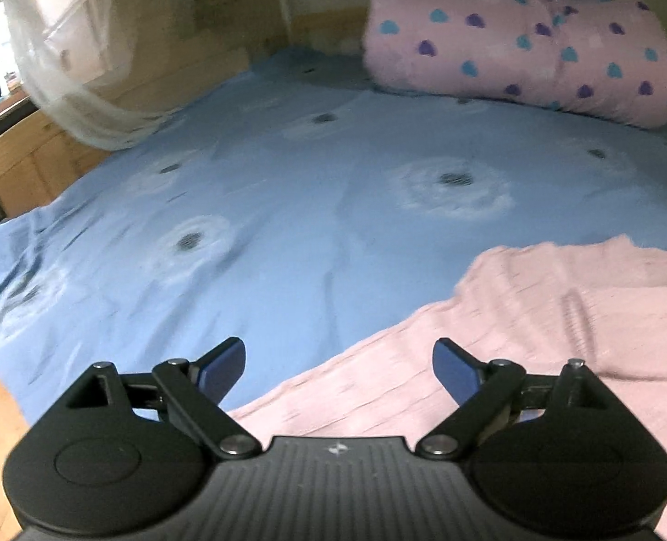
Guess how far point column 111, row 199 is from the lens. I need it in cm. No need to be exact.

Looks like 58 cm.

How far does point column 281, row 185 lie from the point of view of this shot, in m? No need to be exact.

It's roughly 0.50 m from the lens.

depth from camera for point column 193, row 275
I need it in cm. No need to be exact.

It's about 38 cm away.

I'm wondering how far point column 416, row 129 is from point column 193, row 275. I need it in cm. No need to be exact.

Roughly 49 cm in a straight line.

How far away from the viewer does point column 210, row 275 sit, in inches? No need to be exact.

About 15 in from the camera.

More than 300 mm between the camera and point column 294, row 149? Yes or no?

Yes

